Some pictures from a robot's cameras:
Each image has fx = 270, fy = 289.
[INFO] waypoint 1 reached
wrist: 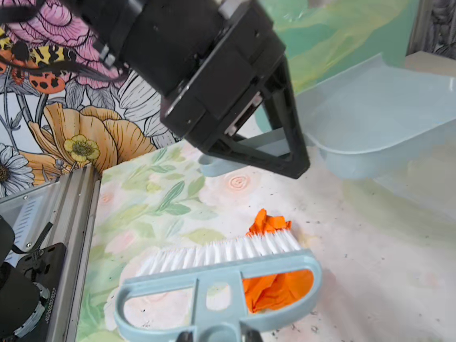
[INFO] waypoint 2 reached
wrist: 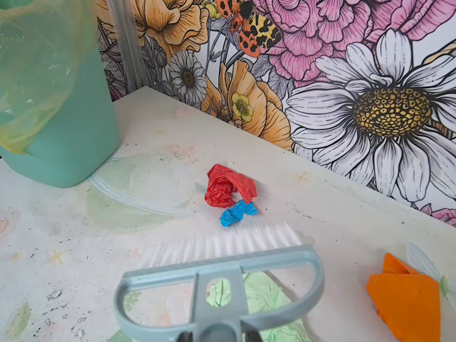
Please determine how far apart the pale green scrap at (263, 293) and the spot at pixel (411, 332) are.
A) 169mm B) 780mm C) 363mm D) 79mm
A
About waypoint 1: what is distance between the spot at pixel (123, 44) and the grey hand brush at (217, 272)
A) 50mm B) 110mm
B
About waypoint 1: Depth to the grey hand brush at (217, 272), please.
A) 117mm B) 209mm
A
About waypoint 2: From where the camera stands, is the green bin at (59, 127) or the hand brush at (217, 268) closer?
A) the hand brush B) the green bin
A
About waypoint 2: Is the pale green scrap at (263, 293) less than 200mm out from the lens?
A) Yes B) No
B
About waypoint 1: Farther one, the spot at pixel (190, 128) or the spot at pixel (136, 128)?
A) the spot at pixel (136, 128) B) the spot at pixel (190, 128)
A
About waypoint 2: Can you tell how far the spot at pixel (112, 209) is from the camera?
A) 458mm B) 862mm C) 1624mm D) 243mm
A
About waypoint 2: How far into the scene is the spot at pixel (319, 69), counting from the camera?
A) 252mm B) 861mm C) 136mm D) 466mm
D
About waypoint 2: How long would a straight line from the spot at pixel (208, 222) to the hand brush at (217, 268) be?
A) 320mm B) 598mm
A
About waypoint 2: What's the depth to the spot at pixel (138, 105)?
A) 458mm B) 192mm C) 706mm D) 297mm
C
